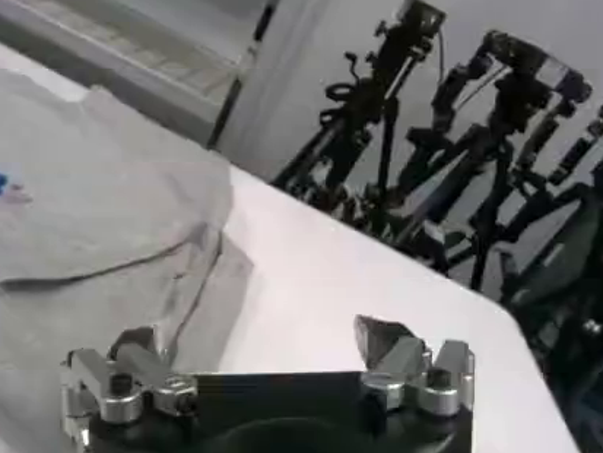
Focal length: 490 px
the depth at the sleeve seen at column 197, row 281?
36.6 centimetres
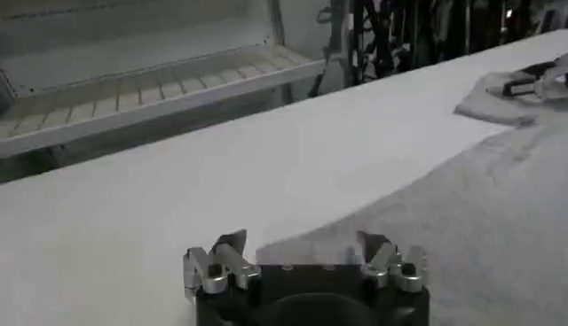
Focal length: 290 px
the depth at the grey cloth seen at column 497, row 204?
25.9 centimetres
